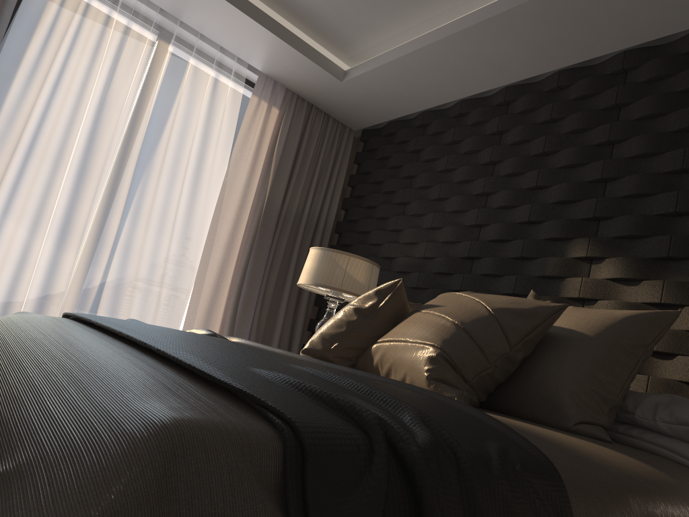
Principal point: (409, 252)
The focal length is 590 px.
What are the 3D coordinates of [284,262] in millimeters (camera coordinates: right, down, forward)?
(-959, 74, 4552)

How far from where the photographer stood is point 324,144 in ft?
15.5

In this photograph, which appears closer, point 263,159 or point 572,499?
point 572,499

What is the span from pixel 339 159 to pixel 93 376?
4069 mm

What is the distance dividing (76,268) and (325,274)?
1539mm

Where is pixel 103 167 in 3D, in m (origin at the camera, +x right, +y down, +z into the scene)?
(-1.86, -0.51, 3.59)

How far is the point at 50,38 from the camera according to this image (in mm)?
3307

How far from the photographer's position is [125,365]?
3.20ft

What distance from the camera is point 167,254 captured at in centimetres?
388

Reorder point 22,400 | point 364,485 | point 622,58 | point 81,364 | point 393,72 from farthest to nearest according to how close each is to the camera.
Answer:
1. point 393,72
2. point 622,58
3. point 81,364
4. point 22,400
5. point 364,485

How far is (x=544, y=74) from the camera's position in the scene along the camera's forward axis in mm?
3536

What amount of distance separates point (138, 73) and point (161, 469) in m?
3.69

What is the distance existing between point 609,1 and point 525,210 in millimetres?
1081

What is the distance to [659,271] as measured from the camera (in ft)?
8.25

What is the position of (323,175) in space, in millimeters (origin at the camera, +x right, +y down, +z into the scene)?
(-690, -623, 4777)

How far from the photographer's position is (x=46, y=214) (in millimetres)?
3314

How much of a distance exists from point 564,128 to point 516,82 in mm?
690

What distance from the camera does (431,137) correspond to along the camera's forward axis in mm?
4119

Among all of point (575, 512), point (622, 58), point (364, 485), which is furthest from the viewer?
point (622, 58)

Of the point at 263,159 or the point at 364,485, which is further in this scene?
the point at 263,159

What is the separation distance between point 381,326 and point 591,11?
181 cm

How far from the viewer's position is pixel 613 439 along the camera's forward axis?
1923 mm

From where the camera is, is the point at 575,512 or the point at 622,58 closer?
the point at 575,512
